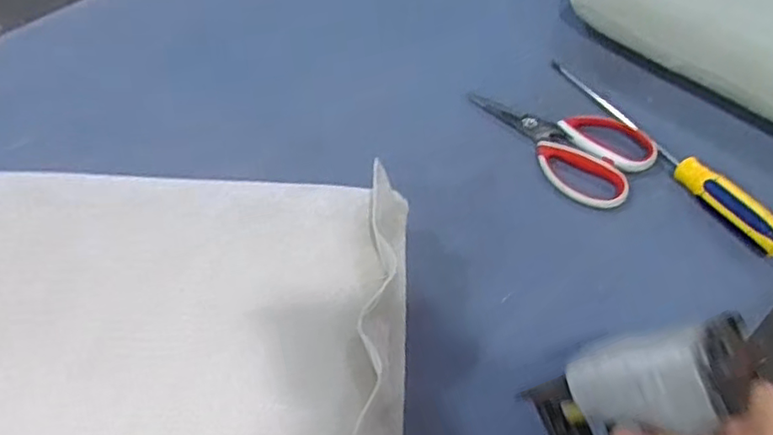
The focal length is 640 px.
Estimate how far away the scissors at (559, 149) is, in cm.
59.0
